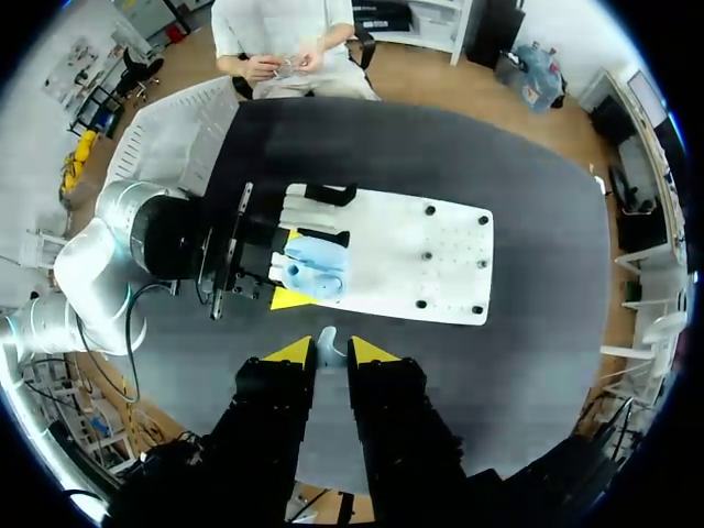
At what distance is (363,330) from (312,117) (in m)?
0.344

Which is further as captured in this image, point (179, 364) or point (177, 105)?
point (177, 105)

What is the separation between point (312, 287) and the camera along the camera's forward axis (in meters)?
0.164

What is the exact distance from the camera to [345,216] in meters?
0.302

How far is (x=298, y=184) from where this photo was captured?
0.323 meters

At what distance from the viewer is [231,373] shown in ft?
0.970

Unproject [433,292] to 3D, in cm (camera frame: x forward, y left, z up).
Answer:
(27.4, -11.9, -4.4)

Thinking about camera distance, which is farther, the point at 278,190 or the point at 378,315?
the point at 278,190

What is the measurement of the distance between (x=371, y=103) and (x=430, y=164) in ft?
0.497

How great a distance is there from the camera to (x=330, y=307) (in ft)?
0.956

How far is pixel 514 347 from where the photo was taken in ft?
0.820

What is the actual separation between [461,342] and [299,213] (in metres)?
0.279

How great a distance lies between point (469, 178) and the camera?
0.966 feet

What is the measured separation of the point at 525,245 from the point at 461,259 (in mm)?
122

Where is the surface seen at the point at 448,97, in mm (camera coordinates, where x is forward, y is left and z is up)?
(1117, -699, 1025)

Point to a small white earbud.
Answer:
[326,337]

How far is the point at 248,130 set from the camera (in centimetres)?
35.7

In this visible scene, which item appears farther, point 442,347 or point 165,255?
point 442,347
